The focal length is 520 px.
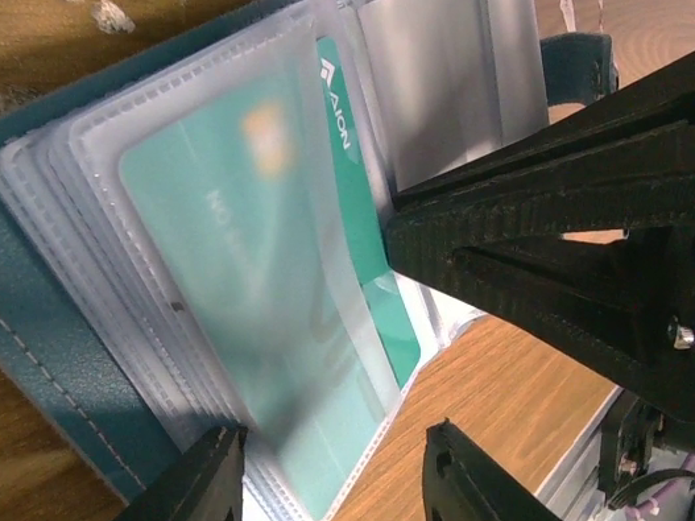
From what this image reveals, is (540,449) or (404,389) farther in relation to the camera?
(540,449)

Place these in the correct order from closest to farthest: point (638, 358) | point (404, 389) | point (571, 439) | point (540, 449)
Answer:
point (638, 358)
point (404, 389)
point (540, 449)
point (571, 439)

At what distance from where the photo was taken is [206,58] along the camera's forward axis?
0.078 meters

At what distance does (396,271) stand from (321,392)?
3.5 cm

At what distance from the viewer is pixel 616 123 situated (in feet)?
0.358

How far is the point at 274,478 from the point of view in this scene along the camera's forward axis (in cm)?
9.9

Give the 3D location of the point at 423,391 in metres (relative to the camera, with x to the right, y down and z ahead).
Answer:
(0.024, 0.041, 0.161)

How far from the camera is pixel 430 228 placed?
0.114 meters

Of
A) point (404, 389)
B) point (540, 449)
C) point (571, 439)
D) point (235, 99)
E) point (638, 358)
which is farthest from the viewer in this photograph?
point (571, 439)

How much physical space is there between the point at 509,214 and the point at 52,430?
3.56 inches

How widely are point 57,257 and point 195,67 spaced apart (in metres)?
0.034

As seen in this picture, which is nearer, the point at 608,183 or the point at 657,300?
the point at 608,183

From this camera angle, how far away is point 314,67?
0.315 feet

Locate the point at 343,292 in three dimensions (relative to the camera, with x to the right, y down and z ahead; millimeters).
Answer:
(-1, 7, 111)

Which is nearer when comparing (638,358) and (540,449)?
(638,358)

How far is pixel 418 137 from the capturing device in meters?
0.128

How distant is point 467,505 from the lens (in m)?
0.070

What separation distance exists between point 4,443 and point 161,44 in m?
0.067

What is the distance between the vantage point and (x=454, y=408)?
17.6 centimetres

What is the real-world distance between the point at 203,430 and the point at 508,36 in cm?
11.5

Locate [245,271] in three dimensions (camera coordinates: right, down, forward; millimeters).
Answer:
(-18, 2, 89)

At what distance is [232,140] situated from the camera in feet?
0.273

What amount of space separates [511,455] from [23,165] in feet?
0.693
